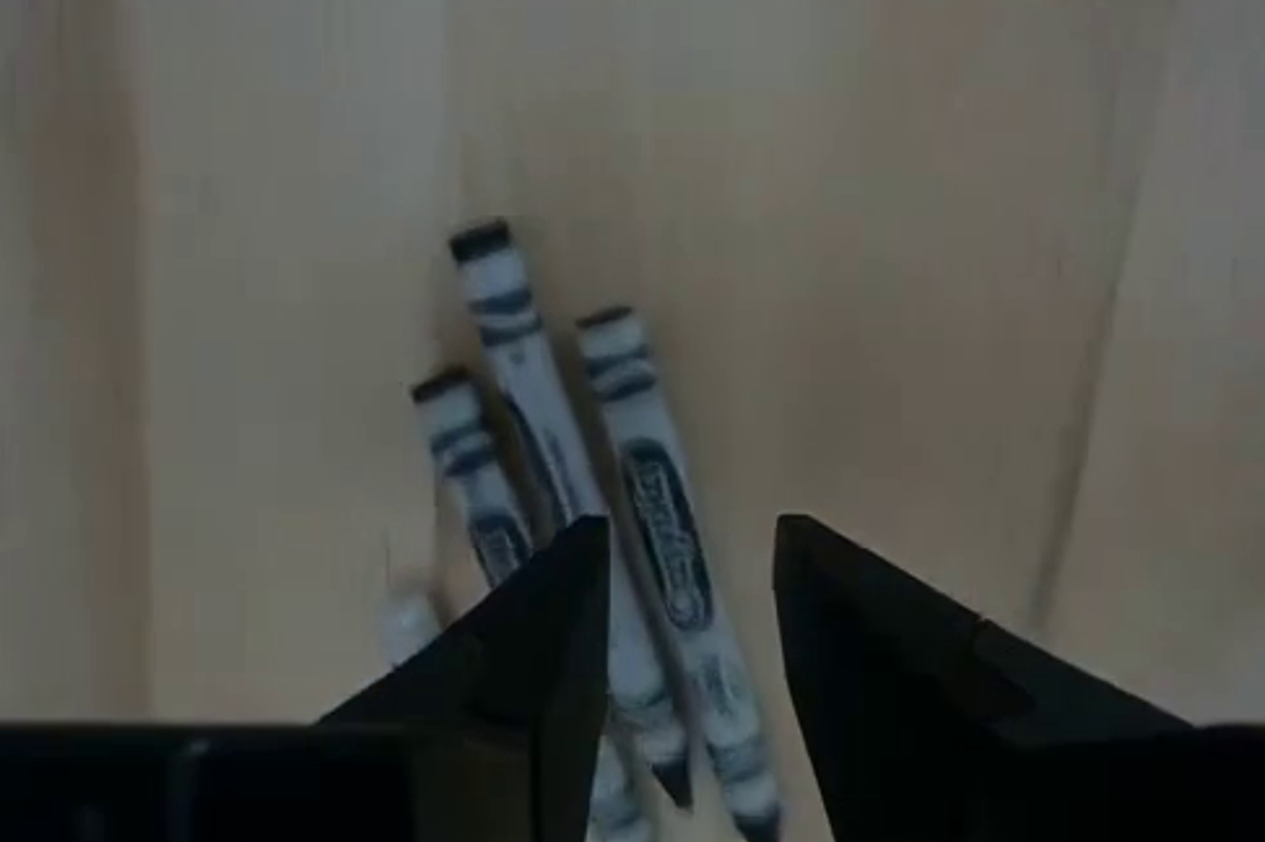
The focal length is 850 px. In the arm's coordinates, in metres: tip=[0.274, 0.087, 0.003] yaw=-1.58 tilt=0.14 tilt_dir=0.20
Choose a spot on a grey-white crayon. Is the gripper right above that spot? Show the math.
Grey-white crayon: at (637, 414)
Spot straight below the gripper: (696, 518)
Offset right in the image ≈ -0.008 m
Offset up in the image ≈ 0.015 m
Image right, in the arm's axes = (cos(yaw), sin(yaw)) = (cos(-1.58), sin(-1.58)) = (-0.009, -1.000)
Image up, in the arm's axes = (-sin(yaw), cos(yaw)) = (1.000, -0.009)
Move = offset right × image right + offset up × image up = -0.008 × (-0.009, -1.000) + 0.015 × (1.000, -0.009) = (0.015, 0.008) m
Target = tip + move = (0.274, 0.087) + (0.015, 0.008) = (0.289, 0.095) m
Length of the move = √(0.015² + 0.008²) = 0.017 m
Lined up (within 0.02 m)? 0.017 < 0.02, so yes
